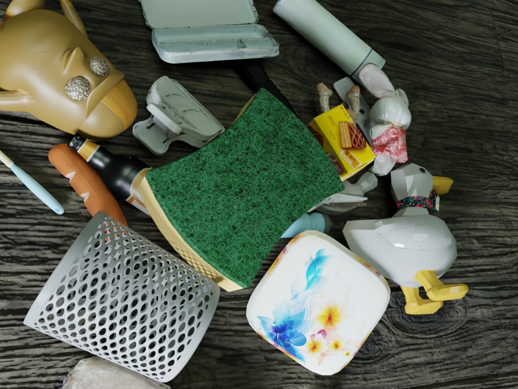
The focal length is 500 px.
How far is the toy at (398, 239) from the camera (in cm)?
84.9
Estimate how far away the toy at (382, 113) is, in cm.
91.5
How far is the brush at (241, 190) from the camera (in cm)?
71.1
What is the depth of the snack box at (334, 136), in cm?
81.8
